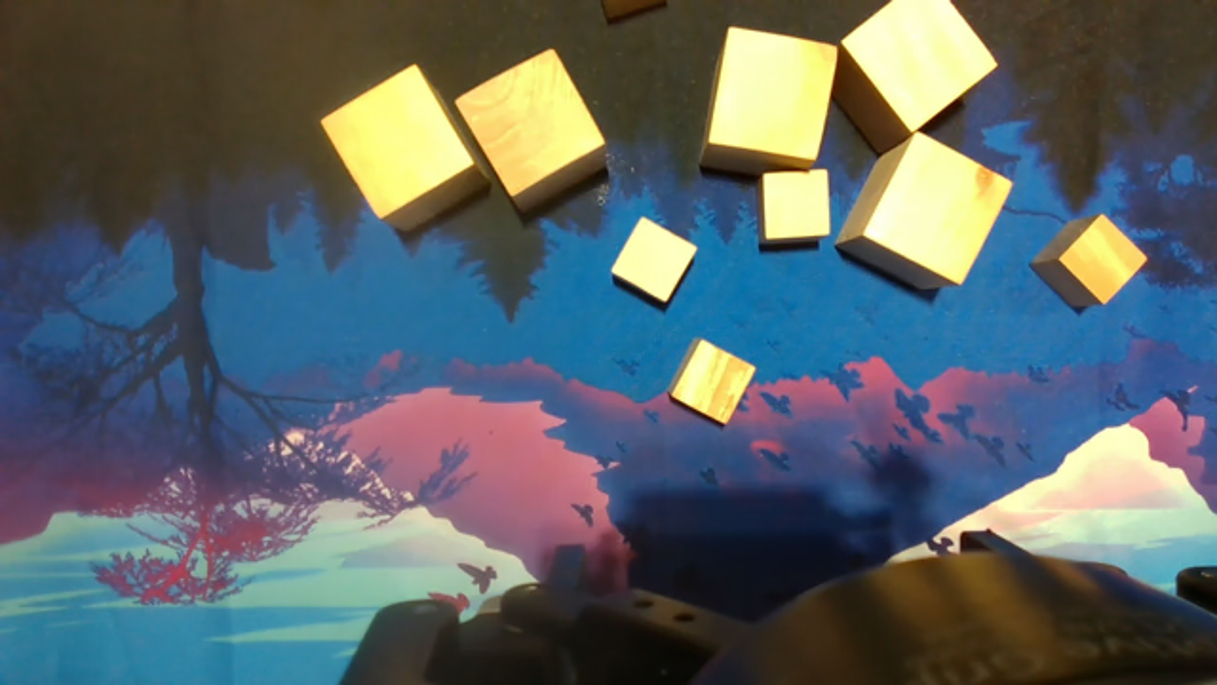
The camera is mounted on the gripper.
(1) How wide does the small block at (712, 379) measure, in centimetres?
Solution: 3.1 cm
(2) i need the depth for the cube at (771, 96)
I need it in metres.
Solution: 0.374 m
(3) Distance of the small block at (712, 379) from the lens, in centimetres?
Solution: 39.7 cm
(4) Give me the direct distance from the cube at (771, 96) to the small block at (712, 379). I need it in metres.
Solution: 0.128 m
